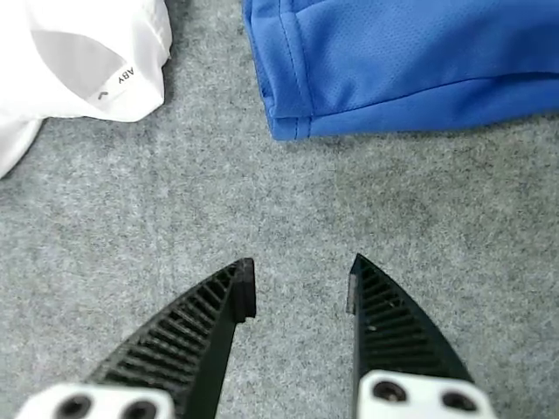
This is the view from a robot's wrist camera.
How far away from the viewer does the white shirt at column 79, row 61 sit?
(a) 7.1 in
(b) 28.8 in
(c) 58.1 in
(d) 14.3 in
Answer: a
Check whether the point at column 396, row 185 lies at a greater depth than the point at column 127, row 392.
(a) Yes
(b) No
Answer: a
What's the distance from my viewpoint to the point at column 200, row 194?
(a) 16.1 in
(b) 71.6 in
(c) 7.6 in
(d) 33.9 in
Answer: c
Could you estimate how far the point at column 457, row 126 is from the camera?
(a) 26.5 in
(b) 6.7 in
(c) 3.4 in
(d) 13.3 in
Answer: b
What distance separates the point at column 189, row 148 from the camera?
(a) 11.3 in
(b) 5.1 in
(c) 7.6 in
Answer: c
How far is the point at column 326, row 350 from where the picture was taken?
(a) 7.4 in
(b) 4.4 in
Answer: a
